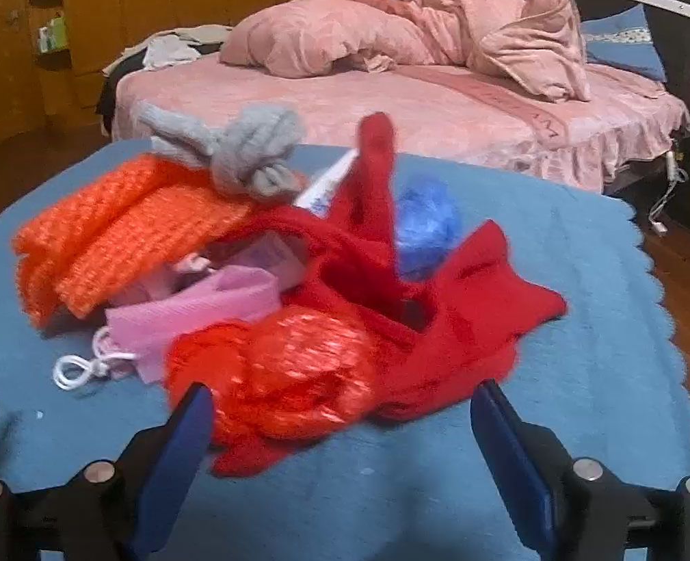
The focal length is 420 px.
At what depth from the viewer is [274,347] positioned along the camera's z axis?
137 millimetres

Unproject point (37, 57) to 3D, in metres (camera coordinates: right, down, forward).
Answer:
(-2.229, -1.614, 2.112)

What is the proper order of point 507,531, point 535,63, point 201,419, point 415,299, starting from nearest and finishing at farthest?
1. point 201,419
2. point 507,531
3. point 415,299
4. point 535,63

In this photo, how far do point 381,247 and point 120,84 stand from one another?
143.9cm

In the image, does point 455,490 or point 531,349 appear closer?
point 455,490

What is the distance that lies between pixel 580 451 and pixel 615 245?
0.654 feet

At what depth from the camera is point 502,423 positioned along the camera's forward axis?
85 millimetres

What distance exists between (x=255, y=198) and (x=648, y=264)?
0.970ft

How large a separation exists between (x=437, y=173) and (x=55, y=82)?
317.4 centimetres

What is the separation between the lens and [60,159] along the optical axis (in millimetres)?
1966

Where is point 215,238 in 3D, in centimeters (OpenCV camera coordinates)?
(-5.8, -1.9, 18.2)

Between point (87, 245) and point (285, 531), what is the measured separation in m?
0.140

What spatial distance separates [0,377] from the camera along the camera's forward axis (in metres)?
0.174

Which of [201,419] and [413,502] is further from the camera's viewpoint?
[413,502]

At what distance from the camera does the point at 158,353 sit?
169 mm

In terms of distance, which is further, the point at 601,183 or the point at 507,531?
the point at 601,183

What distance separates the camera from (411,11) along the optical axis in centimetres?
106.0

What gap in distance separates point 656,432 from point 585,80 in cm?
107.7

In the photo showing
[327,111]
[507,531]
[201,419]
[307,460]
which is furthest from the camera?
[327,111]

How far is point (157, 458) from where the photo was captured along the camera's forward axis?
0.073m

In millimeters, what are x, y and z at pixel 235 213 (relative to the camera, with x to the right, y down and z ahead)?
(-49, -30, 184)

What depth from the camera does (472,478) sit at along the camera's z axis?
0.480 ft

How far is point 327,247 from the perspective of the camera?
164mm
